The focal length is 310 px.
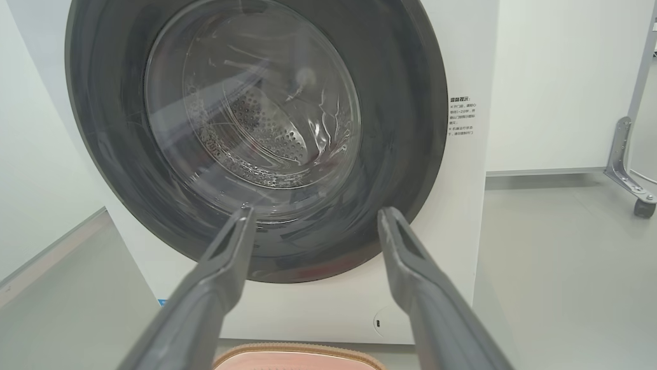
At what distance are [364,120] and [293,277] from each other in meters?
0.27

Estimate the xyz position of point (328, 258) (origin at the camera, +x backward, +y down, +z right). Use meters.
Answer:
(-0.476, 0.114, 0.000)

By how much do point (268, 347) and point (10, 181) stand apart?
1006 millimetres

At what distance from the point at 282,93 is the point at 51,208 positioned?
1105 millimetres

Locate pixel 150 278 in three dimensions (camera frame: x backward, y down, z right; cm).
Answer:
(-57.9, 17.8, -34.0)

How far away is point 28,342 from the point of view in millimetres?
774

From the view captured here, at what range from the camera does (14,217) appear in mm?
922

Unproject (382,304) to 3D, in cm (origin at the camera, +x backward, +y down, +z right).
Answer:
(-53.7, 21.0, 9.5)

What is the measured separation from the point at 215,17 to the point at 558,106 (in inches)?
39.54

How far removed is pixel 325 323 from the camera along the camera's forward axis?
56.9 cm

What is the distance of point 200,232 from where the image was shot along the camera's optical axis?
0.49 meters

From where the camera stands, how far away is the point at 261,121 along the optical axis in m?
0.47

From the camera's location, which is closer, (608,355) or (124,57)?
(124,57)

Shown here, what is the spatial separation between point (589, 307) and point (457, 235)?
16.94 inches

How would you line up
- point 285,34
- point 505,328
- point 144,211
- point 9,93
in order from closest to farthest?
1. point 285,34
2. point 144,211
3. point 505,328
4. point 9,93

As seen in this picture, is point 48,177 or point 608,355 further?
point 48,177

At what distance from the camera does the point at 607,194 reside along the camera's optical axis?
100.9 cm

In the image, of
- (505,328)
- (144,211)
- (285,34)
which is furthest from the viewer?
(505,328)

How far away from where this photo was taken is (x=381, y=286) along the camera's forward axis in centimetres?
52.1

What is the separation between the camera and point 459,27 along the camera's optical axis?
357mm

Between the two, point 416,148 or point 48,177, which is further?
point 48,177

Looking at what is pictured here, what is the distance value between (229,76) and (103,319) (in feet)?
2.65

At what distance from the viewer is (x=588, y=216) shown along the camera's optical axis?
0.92 m
